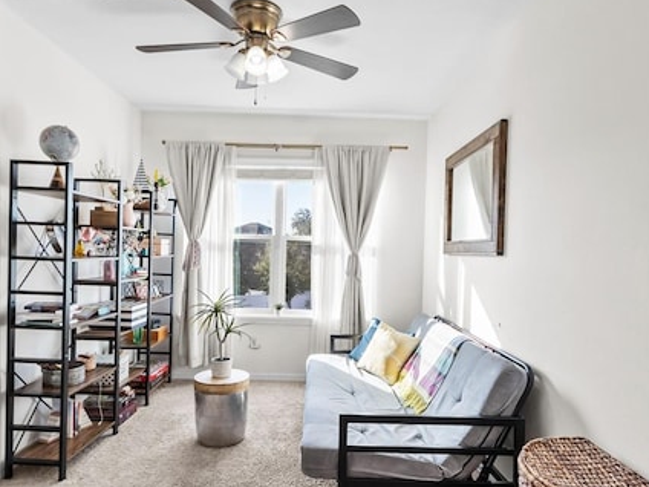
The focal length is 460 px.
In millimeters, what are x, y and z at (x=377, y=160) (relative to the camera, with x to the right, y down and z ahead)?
(490, -766, 4294)

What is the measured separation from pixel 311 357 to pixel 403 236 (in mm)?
1447

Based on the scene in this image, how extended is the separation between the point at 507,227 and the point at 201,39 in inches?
82.5

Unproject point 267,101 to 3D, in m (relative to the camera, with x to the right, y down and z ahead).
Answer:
(-0.49, -1.21, 4.01)

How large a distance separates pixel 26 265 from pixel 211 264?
65.9 inches

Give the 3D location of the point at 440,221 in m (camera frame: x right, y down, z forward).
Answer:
(0.98, -0.18, 3.92)

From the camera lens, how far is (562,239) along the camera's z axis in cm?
193

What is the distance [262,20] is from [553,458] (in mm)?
2288

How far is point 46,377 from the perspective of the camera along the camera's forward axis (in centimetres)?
264

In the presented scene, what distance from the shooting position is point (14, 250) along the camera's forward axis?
101 inches

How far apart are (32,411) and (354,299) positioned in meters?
2.55

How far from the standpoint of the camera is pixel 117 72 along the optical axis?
343 centimetres

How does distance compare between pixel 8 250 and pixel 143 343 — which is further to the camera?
pixel 143 343

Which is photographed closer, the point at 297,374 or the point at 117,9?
the point at 117,9

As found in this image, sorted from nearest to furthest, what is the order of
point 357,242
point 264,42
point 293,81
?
point 264,42 < point 293,81 < point 357,242

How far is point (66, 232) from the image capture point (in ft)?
8.34

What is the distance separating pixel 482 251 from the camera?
9.05 ft

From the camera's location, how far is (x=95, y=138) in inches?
140

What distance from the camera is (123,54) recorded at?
310 centimetres

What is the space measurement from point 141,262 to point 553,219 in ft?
10.8

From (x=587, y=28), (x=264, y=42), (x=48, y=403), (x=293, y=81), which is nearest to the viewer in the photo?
(x=587, y=28)

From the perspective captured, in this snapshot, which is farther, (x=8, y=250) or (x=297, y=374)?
(x=297, y=374)

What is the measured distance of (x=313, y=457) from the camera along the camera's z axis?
2.12 m
